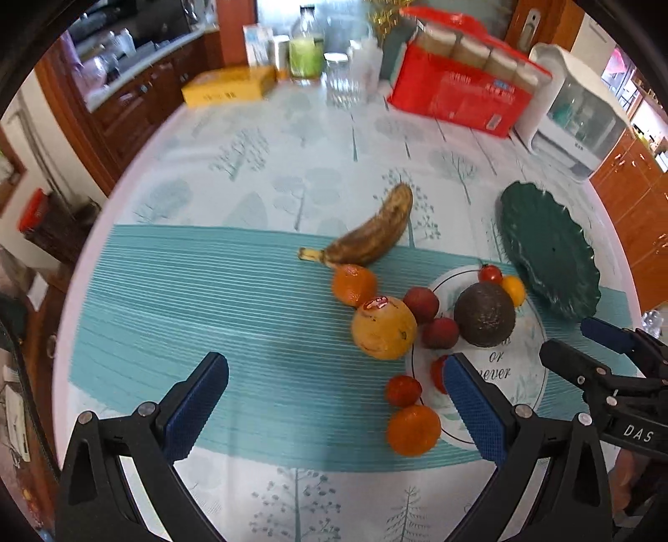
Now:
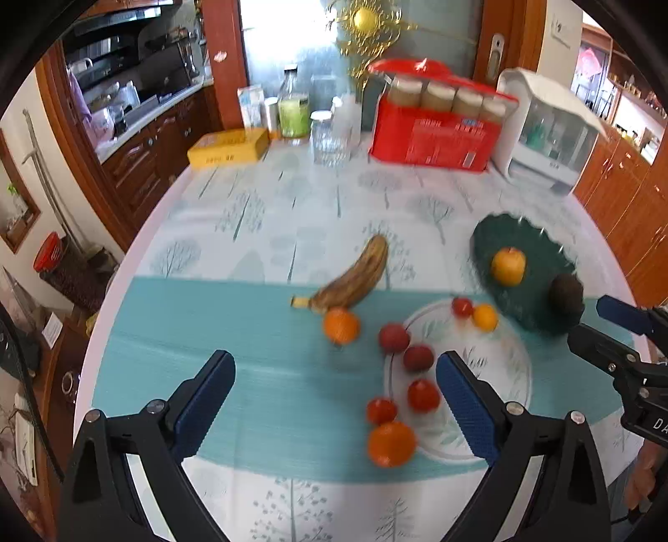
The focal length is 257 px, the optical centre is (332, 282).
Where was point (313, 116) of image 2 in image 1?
[327, 57]
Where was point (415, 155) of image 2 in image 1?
[438, 108]
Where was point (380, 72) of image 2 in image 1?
[413, 17]
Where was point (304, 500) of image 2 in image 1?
[311, 490]
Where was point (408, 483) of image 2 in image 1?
[424, 470]
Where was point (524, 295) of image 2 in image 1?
[547, 272]
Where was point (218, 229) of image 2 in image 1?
[214, 169]
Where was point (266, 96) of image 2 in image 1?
[275, 34]
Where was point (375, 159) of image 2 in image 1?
[394, 107]
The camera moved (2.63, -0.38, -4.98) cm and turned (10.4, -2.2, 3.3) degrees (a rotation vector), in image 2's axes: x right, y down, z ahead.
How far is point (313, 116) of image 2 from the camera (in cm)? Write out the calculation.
Match in image 1: (327, 57)
Lens distortion: too large to triangulate
Depth by eye: about 52.5 cm
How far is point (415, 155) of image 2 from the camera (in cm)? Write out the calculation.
Match in image 1: (438, 108)
Lens distortion: too large to triangulate
Depth by eye: about 47.4 cm
